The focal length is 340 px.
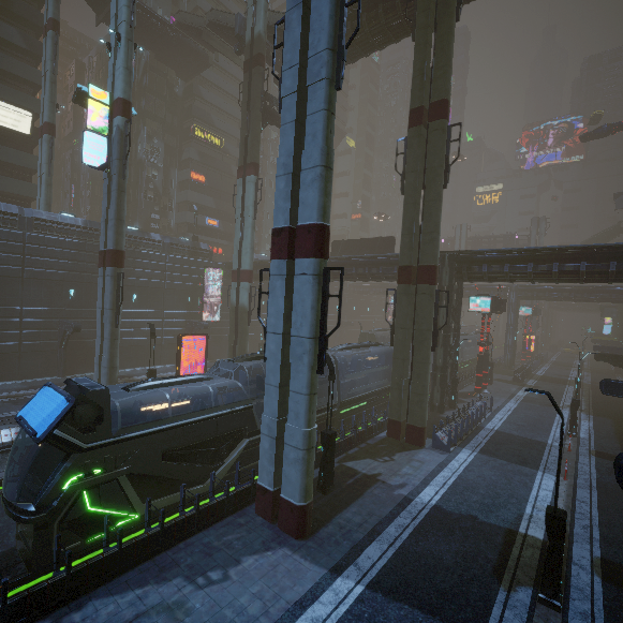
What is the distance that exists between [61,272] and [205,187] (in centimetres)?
2712

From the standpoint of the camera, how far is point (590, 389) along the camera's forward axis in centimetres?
3930

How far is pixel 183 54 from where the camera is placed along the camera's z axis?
43.1 meters

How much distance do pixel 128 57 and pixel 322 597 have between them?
2778cm

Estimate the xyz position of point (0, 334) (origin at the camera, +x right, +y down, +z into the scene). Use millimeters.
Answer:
(-24198, 1732, 25977)

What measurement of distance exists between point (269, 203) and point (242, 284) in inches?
1575

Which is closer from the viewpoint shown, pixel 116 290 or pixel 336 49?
pixel 336 49

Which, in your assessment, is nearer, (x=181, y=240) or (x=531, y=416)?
(x=531, y=416)

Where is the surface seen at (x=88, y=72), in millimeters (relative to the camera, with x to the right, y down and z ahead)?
(-36451, -39017, 54960)

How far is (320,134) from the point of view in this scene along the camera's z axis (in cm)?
1081

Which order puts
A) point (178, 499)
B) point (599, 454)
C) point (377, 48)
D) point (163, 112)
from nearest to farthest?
1. point (178, 499)
2. point (599, 454)
3. point (377, 48)
4. point (163, 112)

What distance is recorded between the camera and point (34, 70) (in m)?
35.5

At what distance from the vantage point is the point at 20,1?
112ft

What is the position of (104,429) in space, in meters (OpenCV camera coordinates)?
(-6.19, 3.51, 10.07)

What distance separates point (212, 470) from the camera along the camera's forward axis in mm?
13172

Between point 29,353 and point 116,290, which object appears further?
point 29,353

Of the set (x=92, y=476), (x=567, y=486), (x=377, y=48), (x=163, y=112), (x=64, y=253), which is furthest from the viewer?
(x=163, y=112)

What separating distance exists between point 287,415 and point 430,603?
6.21 metres

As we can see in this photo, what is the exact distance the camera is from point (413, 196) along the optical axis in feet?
65.1

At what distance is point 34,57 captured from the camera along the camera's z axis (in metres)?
36.0

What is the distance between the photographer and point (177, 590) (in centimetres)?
886

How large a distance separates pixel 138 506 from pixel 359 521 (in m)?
7.63

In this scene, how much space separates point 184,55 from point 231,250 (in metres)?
26.3
